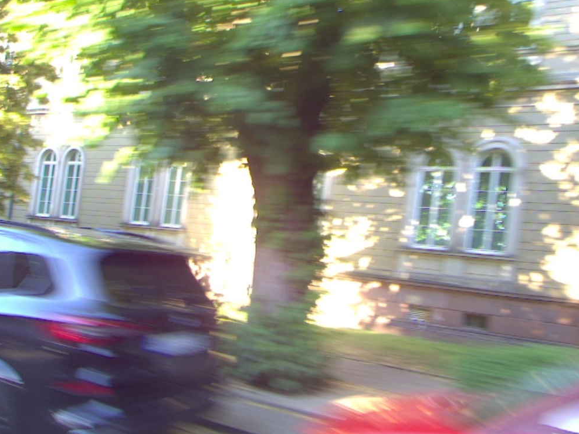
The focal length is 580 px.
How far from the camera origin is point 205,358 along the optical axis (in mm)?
4375

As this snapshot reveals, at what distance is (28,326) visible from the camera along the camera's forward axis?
3.75m

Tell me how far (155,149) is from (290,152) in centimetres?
177

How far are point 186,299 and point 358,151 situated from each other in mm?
3358

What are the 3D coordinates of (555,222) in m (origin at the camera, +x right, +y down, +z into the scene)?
(7.81, 0.20, 17.67)

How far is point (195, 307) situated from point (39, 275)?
1.12 metres

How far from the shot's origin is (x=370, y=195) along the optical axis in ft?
66.9

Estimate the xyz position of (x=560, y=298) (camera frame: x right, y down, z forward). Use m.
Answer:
(7.76, 2.28, 17.06)

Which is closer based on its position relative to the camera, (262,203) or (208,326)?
(208,326)

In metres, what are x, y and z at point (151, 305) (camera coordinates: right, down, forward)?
(-0.98, 0.60, 4.02)

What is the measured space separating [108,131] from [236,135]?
1775 mm

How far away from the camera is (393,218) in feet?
65.2

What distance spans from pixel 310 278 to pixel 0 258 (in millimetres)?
4245

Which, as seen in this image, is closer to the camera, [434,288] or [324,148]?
[324,148]

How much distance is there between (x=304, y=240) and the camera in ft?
24.8

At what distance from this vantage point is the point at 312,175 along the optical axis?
780 centimetres

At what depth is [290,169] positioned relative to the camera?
6.81 m

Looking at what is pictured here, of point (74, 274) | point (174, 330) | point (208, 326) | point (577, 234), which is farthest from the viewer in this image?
point (577, 234)

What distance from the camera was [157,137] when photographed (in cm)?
744

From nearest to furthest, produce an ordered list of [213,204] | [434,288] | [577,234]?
1. [577,234]
2. [434,288]
3. [213,204]

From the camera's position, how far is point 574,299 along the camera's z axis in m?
16.9

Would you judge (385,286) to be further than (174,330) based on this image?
Yes

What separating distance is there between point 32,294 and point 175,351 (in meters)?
1.07
